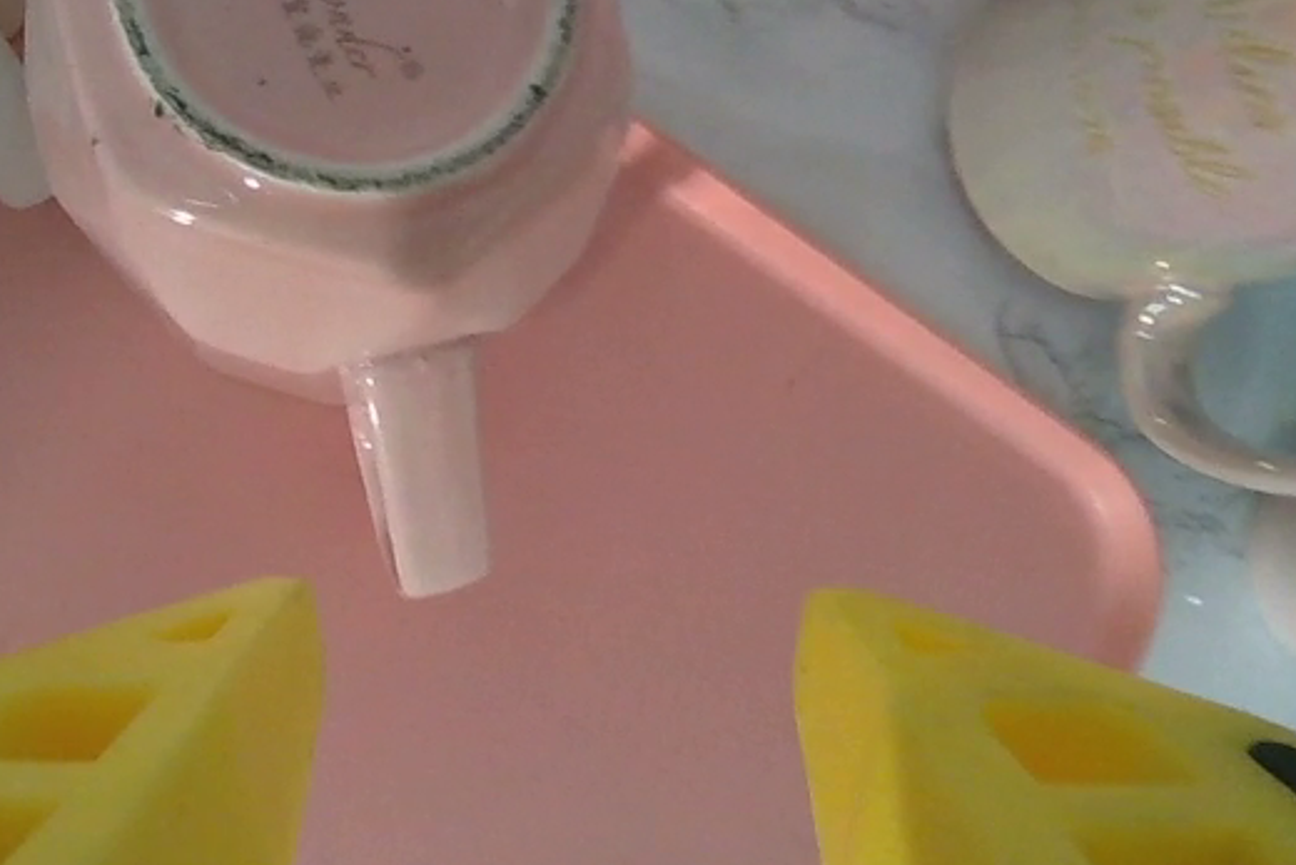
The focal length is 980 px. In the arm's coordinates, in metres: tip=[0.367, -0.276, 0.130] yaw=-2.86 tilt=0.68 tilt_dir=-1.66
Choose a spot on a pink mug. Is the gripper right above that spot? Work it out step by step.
Pink mug: pixel (345, 36)
Going straight down, the gripper lands at: (463, 563)
Gap right in the picture ≈ -0.022 m
Gap up in the picture ≈ 0.061 m
Picture right, in the arm's axes = (cos(yaw), sin(yaw)) = (cos(-2.86), sin(-2.86)) = (-0.961, -0.278)
Picture up, in the arm's axes = (-sin(yaw), cos(yaw)) = (0.278, -0.961)
Move = gap right · picture right + gap up · picture up = -0.022 · (-0.961, -0.278) + 0.061 · (0.278, -0.961) = (0.038, -0.053) m
Target = tip + move = (0.367, -0.276) + (0.038, -0.053) = (0.405, -0.329) m
Distance to move = √(0.038² + (-0.053)²) = 0.065 m
Lined up (within 0.02 m)? 0.065 ≥ 0.02, so no
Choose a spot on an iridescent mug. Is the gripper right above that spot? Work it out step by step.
Iridescent mug: pixel (1180, 110)
Going straight down, the gripper lands at: (463, 563)
Gap right in the picture ≈ 0.131 m
Gap up in the picture ≈ 0.080 m
Picture right, in the arm's axes = (cos(yaw), sin(yaw)) = (cos(-2.86), sin(-2.86)) = (-0.961, -0.278)
Picture up, in the arm's axes = (-sin(yaw), cos(yaw)) = (0.278, -0.961)
Move = gap right · picture right + gap up · picture up = 0.131 · (-0.961, -0.278) + 0.080 · (0.278, -0.961) = (-0.104, -0.113) m
Target = tip + move = (0.367, -0.276) + (-0.104, -0.113) = (0.263, -0.389) m
Distance to move = √((-0.104)² + (-0.113)²) = 0.154 m
Lined up (within 0.02 m)? 0.154 ≥ 0.02, so no
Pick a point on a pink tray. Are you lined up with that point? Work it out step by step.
Pink tray: pixel (806, 559)
Going straight down, the gripper lands at: (463, 563)
Gap right in the picture ≈ 0.090 m
Gap up in the picture ≈ -0.008 m
Picture right, in the arm's axes = (cos(yaw), sin(yaw)) = (cos(-2.86), sin(-2.86)) = (-0.961, -0.278)
Picture up, in the arm's axes = (-sin(yaw), cos(yaw)) = (0.278, -0.961)
Move = gap right · picture right + gap up · picture up = 0.090 · (-0.961, -0.278) + (-0.008) · (0.278, -0.961) = (-0.089, -0.017) m
Target = tip + move = (0.367, -0.276) + (-0.089, -0.017) = (0.278, -0.293) m
Distance to move = √((-0.089)² + (-0.017)²) = 0.091 m
Lined up (within 0.02 m)? 0.091 ≥ 0.02, so no
